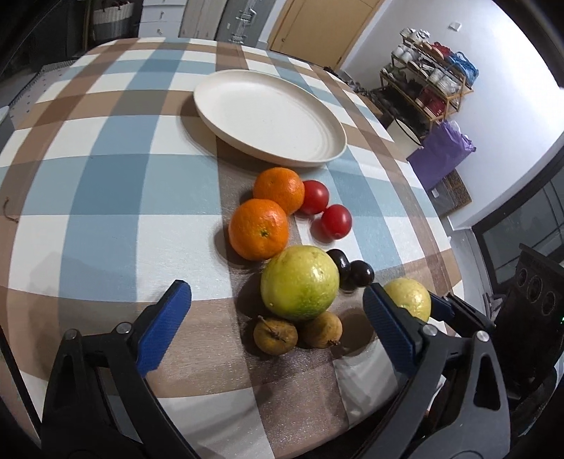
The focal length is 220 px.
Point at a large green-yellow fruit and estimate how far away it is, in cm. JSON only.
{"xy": [300, 279], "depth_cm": 11.2}
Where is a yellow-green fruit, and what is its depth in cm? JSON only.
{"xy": [408, 293], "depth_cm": 12.7}
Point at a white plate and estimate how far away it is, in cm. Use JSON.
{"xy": [261, 113], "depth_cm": 25.2}
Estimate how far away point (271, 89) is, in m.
0.288
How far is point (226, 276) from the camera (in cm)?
14.4
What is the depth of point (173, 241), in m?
0.141
